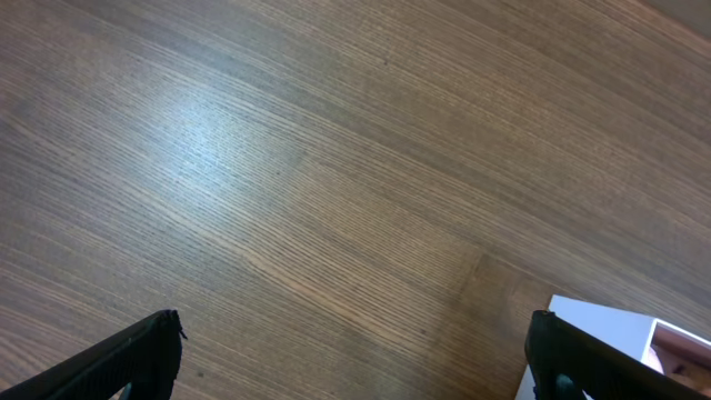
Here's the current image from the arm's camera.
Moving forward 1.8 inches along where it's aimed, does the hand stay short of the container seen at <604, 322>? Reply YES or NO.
YES
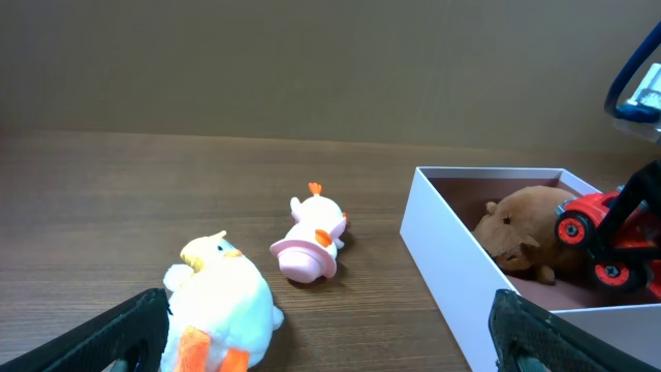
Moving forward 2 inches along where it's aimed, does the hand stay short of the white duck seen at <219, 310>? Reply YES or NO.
YES
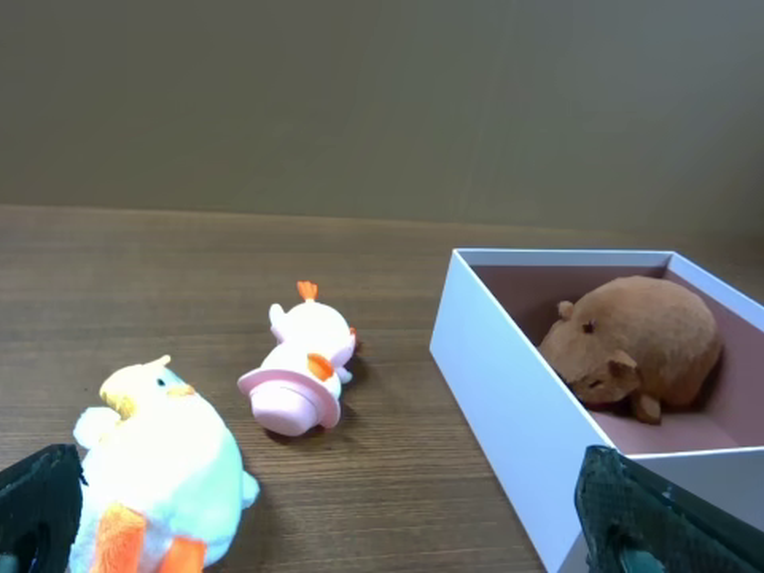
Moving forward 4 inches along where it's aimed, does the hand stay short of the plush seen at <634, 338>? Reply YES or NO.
YES
